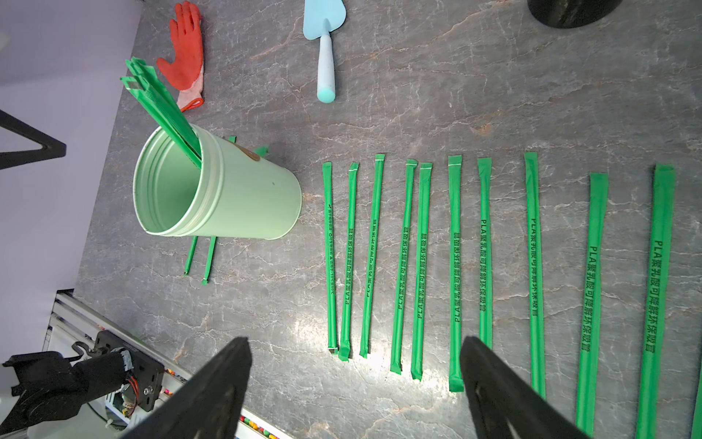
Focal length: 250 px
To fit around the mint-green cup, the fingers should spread 9.4 cm.
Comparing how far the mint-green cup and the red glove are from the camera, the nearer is the mint-green cup.
